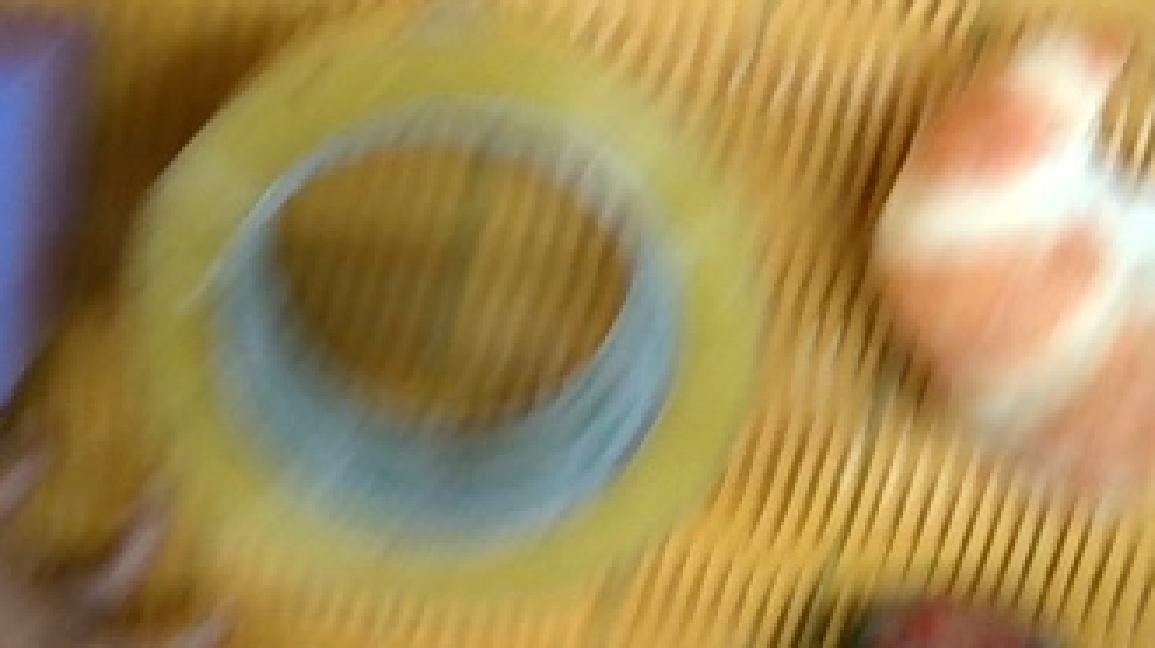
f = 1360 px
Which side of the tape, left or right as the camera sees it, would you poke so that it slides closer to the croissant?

left

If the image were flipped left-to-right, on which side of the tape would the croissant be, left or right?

left

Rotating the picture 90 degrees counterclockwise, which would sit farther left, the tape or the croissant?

the croissant

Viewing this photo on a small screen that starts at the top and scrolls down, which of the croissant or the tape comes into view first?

the croissant

